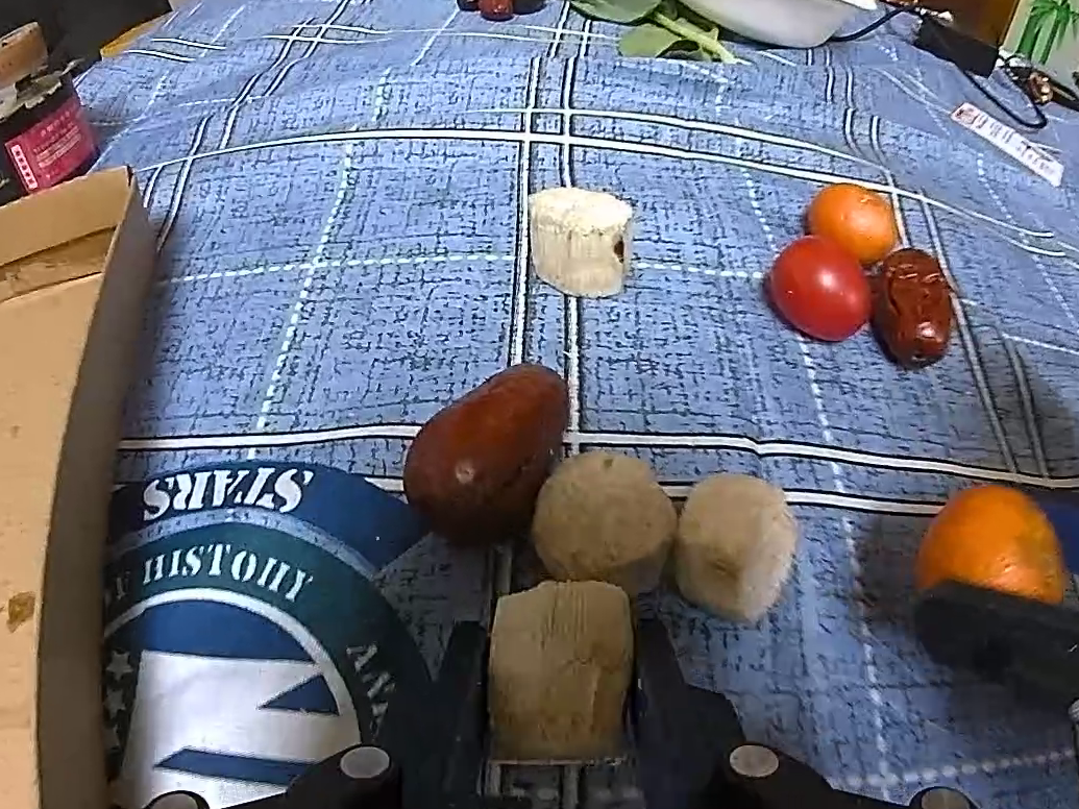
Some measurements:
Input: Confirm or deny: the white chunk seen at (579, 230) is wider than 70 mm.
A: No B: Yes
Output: A
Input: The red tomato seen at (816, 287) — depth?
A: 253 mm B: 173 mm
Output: B
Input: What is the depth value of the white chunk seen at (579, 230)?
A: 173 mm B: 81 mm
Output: A
